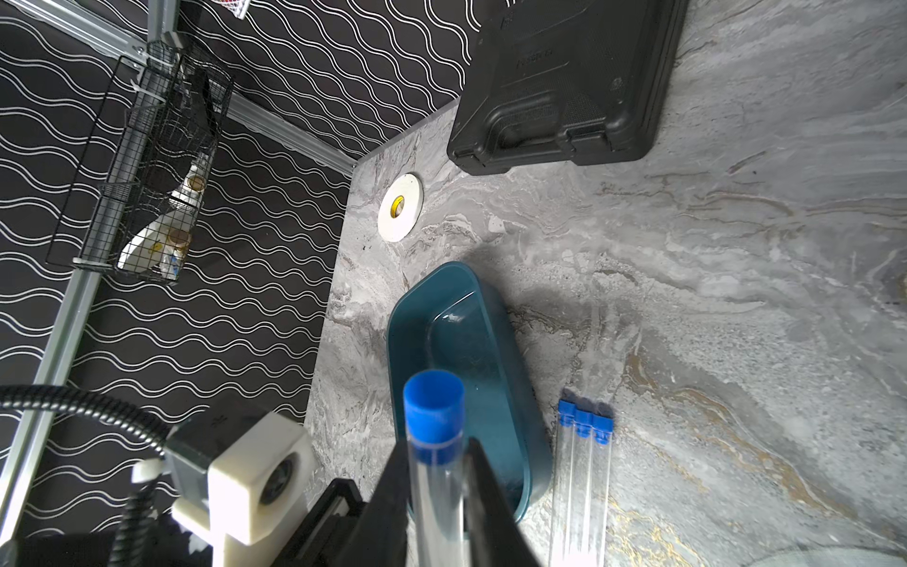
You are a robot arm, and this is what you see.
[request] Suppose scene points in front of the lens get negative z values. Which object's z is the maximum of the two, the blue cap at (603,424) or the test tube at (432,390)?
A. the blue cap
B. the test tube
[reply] B.
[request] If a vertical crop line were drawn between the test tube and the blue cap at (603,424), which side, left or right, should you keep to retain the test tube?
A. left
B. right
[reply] A.
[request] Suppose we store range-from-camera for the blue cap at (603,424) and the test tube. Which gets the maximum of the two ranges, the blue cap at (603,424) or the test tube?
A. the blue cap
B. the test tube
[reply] A.
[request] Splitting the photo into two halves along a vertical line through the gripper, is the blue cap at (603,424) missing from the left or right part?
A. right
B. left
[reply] B.
